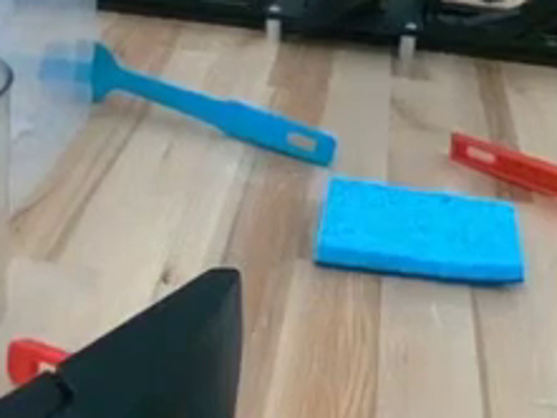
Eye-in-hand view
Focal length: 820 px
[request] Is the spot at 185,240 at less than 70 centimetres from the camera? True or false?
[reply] True
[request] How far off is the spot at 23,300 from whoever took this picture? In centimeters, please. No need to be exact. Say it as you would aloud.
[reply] Thirty-seven centimetres
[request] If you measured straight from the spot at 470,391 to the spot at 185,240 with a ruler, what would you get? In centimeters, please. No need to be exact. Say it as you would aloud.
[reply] Sixteen centimetres
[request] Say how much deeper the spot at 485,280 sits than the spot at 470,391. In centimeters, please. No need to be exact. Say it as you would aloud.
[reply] Six centimetres
